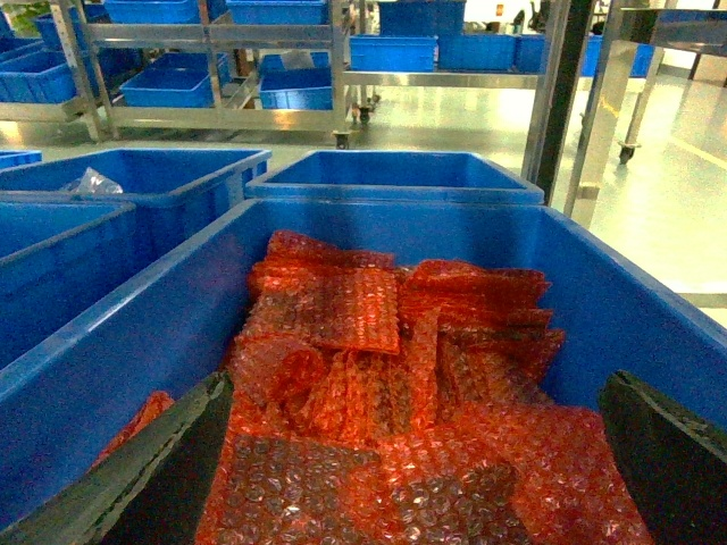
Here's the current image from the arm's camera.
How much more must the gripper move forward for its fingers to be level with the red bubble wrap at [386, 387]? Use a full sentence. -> The fingertips would draw level with the red bubble wrap at [386, 387] after a forward move of 0.175 meters.
